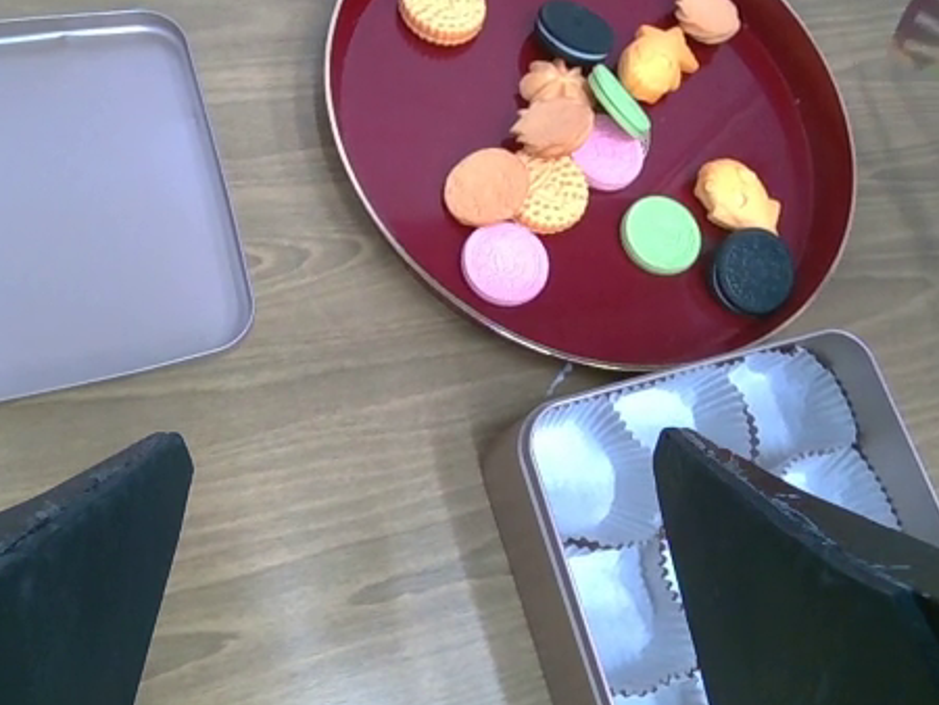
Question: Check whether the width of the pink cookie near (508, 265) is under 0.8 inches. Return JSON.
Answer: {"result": false}

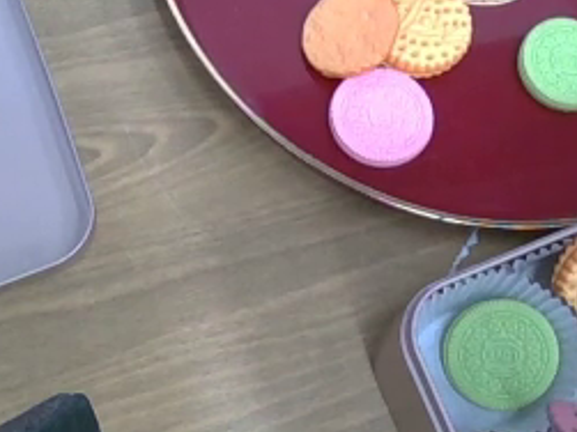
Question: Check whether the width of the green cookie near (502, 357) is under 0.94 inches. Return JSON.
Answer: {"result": false}

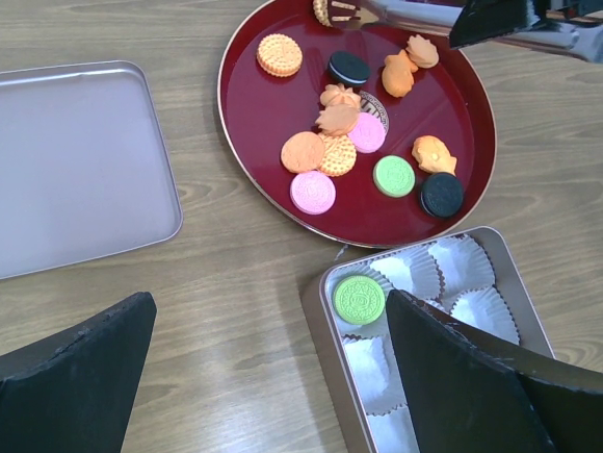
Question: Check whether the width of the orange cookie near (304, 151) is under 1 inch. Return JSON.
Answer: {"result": false}

